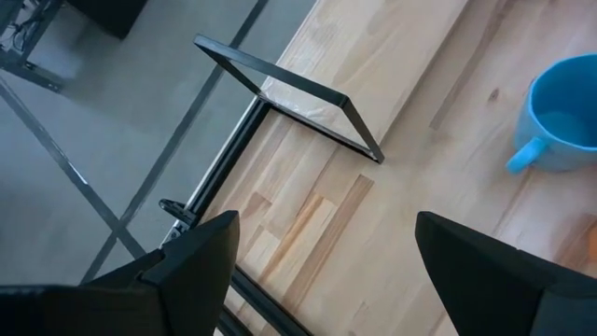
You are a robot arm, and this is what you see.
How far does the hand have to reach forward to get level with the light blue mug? 21.7 cm or so.
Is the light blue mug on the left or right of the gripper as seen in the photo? From what I can see, right.
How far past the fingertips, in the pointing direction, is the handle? About 15.5 cm, forward only.
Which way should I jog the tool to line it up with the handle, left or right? My answer: right.
